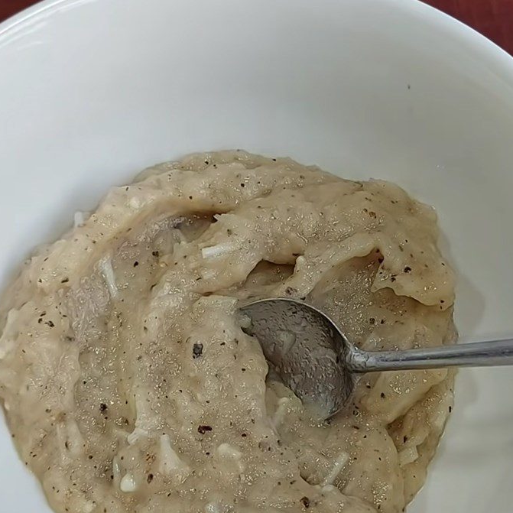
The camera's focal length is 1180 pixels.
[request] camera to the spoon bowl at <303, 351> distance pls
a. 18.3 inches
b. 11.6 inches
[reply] b.
